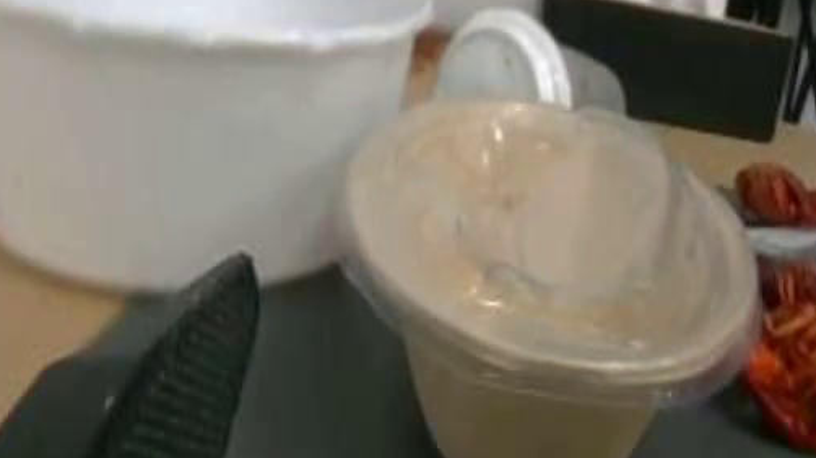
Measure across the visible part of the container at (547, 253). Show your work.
Physical span ≈ 15.3 cm
Endpoints: (472, 102), (640, 438)
Span in pixels = sqrt((640 - 472)^2 + (438 - 102)^2) = 376 px
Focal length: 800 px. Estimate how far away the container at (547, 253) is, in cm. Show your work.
Distance from the camera = focal length * physical span / span in pixels = 800 * 15.3 / 376 = 32.6 cm
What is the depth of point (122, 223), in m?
0.323
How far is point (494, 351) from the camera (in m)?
0.210
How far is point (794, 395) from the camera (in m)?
0.325
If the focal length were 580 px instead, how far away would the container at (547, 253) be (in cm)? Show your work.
Distance from the camera = focal length * physical span / span in pixels = 580 * 15.3 / 376 = 23.6 cm
